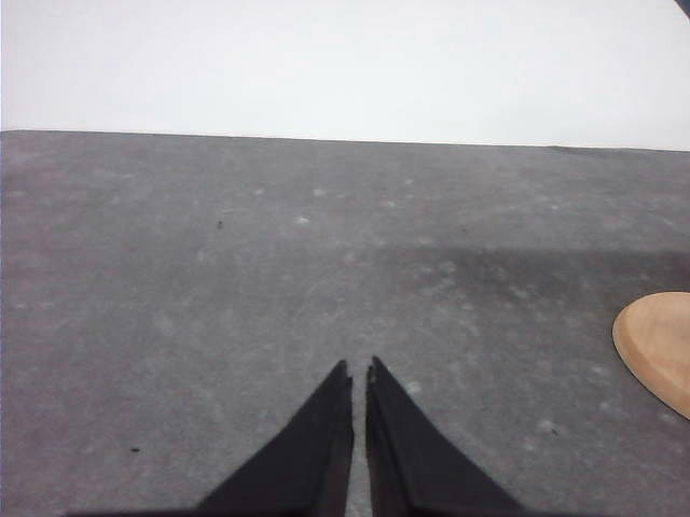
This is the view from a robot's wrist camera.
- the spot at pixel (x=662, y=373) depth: 301 mm
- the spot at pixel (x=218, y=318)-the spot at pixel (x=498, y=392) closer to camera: the spot at pixel (x=498, y=392)
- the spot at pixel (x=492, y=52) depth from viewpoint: 669 mm
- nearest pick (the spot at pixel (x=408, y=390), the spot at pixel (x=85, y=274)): the spot at pixel (x=408, y=390)
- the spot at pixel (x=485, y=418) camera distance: 277 mm
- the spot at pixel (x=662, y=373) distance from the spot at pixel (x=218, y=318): 287 mm
